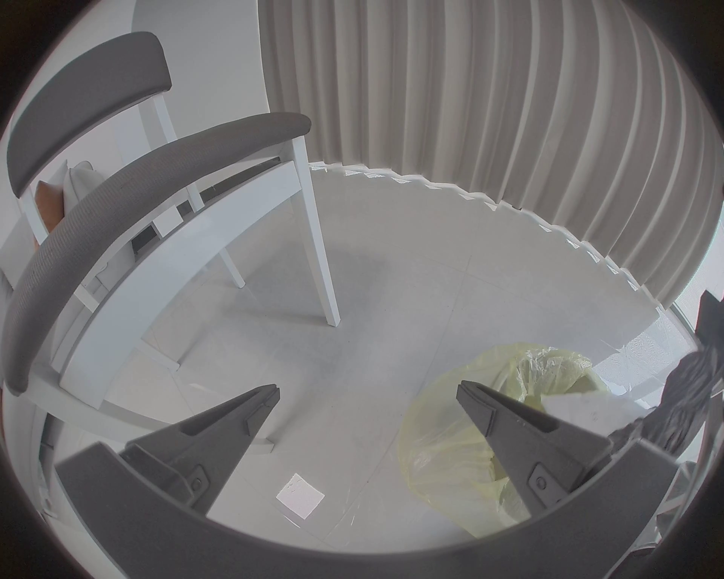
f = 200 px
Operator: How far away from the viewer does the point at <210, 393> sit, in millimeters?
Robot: 378 mm
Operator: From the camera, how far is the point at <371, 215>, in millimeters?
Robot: 869 mm
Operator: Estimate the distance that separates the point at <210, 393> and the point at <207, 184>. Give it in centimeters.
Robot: 155.3 cm
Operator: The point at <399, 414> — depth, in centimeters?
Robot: 36.2 cm
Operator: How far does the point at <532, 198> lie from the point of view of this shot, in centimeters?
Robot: 85.3 cm
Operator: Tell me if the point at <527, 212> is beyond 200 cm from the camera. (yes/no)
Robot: no
